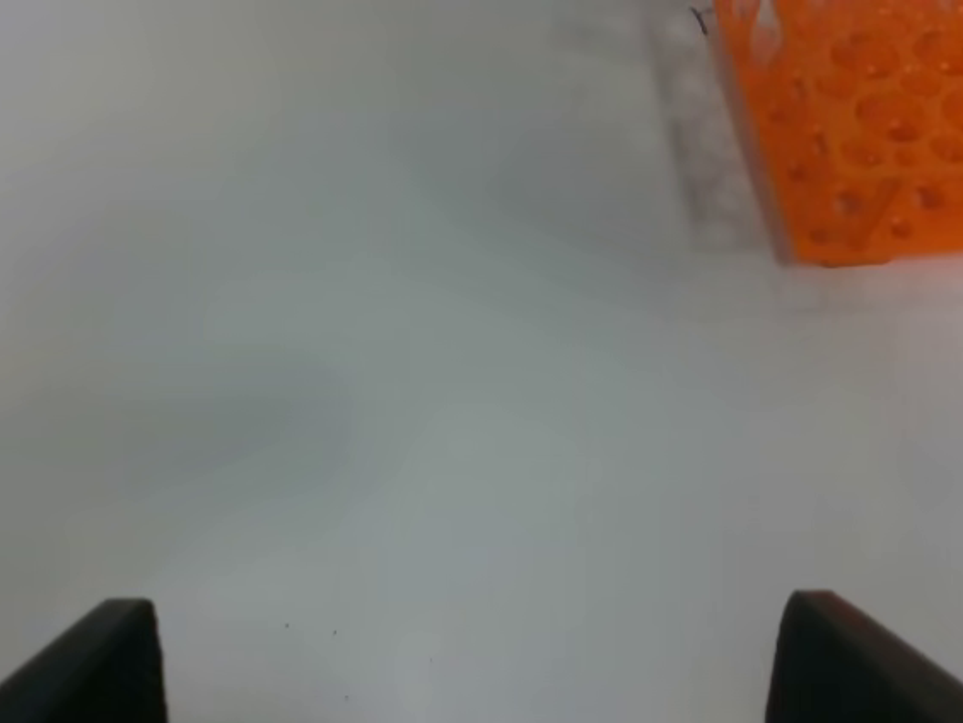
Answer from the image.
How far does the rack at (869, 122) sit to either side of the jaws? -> right by 0.169 m
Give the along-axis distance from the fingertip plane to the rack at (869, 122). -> about 0.326 m
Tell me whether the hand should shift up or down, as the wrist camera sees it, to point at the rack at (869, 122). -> up
